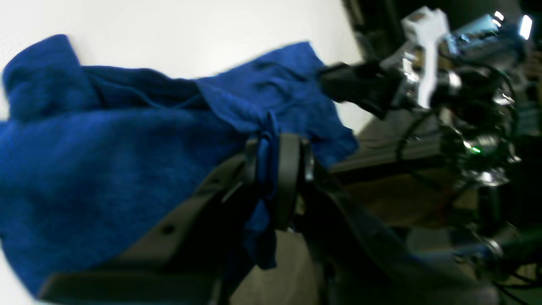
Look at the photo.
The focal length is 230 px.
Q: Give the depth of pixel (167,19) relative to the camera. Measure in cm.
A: Depth: 23.0 cm.
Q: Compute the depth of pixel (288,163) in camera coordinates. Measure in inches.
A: It's 3.7 in away.
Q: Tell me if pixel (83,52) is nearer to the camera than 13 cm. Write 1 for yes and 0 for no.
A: 0
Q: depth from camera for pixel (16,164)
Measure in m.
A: It's roughly 0.138 m from the lens.
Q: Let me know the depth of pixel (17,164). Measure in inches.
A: Approximately 5.4 in.
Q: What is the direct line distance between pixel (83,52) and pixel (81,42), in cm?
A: My estimate is 0.8 cm.
